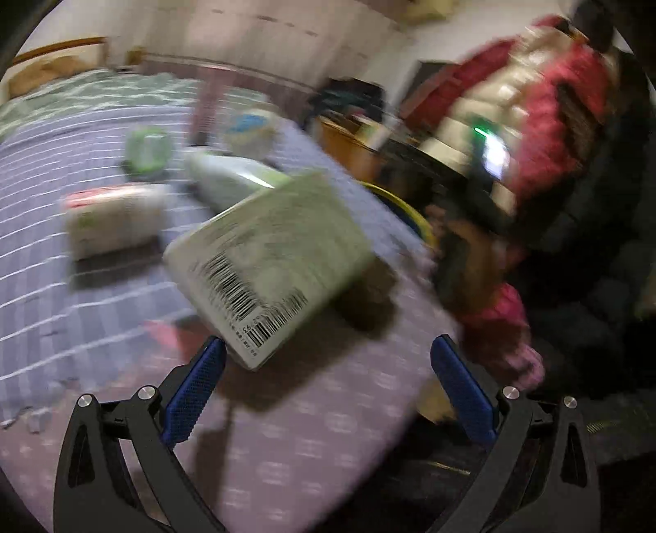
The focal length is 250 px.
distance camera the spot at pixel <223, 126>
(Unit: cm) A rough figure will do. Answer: 27 cm.
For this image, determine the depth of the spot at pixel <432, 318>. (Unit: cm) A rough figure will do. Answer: 25 cm.
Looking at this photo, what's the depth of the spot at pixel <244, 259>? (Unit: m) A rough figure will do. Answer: 0.12 m.
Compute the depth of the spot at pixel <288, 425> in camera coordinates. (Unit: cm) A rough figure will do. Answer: 12 cm.
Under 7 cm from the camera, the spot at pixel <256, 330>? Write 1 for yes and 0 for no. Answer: 0
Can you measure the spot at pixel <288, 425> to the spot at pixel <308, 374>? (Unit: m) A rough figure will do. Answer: 0.04 m.
